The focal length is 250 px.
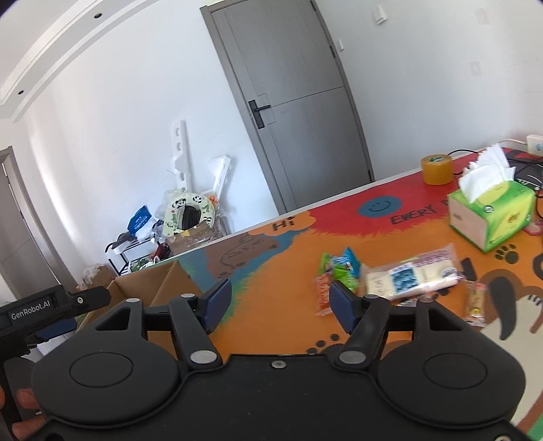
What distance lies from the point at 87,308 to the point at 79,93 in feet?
7.955

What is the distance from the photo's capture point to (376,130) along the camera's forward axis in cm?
158.6

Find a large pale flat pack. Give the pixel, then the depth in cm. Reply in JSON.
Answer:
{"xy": [414, 276], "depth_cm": 25.8}

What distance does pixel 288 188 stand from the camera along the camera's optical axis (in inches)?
79.17

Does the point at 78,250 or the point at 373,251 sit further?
the point at 78,250

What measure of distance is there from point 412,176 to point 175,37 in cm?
195.6

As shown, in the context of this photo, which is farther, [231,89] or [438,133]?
[231,89]

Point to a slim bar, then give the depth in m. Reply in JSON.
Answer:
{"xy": [475, 303], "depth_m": 0.197}

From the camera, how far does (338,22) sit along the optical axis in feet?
4.237

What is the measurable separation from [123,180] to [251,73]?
136.9cm

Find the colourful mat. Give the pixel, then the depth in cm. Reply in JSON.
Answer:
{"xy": [271, 271], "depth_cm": 42.7}

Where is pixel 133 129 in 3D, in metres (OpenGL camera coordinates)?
(-1.167, 0.762, -1.708)

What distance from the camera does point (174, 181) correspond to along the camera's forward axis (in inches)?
75.15

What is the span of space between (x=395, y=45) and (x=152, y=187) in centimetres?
197.4

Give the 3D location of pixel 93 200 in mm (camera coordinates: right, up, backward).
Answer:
(-1720, 213, -1904)

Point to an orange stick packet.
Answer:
[322,298]

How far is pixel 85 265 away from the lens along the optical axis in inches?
85.28

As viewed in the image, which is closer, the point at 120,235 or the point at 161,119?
the point at 161,119

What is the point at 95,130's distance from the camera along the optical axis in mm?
1657

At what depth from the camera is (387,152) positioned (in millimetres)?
1559

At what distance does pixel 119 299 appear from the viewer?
14.38 inches

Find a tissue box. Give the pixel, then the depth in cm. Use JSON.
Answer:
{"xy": [488, 213], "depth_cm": 24.3}
